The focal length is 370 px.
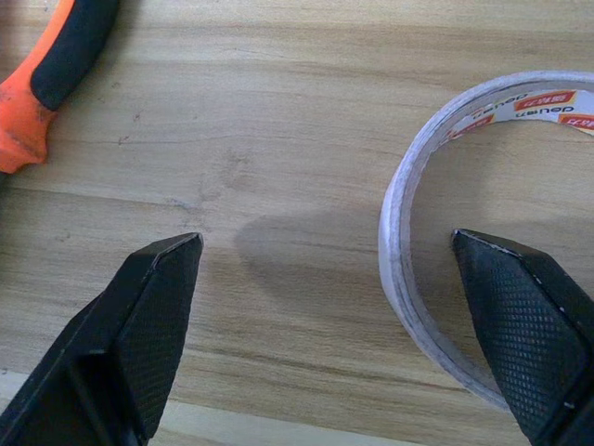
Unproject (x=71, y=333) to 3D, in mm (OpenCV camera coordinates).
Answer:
(-37, 18, 59)

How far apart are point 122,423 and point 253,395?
0.051 m

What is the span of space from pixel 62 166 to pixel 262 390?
10.0 centimetres

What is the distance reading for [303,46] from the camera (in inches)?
4.95

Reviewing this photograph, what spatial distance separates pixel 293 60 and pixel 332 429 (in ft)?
0.387

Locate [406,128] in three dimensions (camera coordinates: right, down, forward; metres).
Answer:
(0.036, -0.030, 0.117)

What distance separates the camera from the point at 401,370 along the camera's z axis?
0.104 m

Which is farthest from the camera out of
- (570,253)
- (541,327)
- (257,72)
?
(257,72)

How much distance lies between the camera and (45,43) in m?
0.116

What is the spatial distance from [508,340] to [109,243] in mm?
114

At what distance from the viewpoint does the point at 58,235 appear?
12.0cm

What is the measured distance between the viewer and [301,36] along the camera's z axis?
0.415ft

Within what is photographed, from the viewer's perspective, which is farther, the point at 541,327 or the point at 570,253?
the point at 570,253

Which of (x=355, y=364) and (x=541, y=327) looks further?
(x=355, y=364)

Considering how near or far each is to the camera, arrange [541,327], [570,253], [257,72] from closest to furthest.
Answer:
1. [541,327]
2. [570,253]
3. [257,72]

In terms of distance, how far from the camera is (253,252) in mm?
114

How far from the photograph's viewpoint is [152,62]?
129 millimetres

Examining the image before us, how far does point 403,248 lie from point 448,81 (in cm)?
6.4

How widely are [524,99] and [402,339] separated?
0.075 meters

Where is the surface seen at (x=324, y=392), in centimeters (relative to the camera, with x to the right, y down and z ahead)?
(0.9, 5.0, 10.6)

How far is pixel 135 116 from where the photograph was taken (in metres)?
0.126

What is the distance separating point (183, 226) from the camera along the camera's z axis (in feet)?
0.386

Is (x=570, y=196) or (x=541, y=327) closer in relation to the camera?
(x=541, y=327)
